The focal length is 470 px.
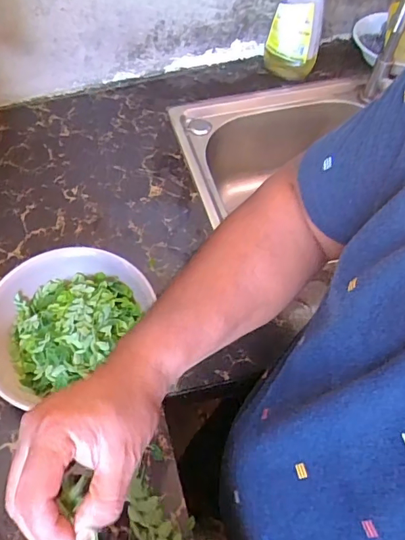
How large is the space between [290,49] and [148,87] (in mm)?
266

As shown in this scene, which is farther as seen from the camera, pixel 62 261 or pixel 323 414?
pixel 62 261

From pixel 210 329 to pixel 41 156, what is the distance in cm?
50.7

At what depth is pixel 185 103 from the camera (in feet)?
2.746

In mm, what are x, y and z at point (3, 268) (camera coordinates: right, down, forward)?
(-271, -2, 624)

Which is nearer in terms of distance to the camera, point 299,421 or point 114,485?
point 114,485

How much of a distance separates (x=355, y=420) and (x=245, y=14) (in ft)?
2.537

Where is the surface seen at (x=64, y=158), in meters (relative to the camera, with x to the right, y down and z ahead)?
(-0.226, -0.181, 0.746)

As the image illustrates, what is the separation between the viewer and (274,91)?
0.878 metres

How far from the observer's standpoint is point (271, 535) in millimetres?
380

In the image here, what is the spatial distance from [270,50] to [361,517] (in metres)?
0.785

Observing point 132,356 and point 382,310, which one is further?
point 132,356

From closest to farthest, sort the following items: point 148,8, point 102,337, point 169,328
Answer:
point 169,328
point 102,337
point 148,8

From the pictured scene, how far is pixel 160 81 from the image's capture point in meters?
0.879

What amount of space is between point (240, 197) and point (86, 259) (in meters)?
0.462

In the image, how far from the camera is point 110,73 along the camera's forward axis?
836mm

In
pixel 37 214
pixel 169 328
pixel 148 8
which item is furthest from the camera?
pixel 148 8

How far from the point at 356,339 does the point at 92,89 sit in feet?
2.320

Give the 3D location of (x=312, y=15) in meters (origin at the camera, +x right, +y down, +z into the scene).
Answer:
(0.188, -0.437, 0.809)

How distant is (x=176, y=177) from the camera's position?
73.6 centimetres

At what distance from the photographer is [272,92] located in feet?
2.873

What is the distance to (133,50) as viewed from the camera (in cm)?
82.3

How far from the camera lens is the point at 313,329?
37.8 cm
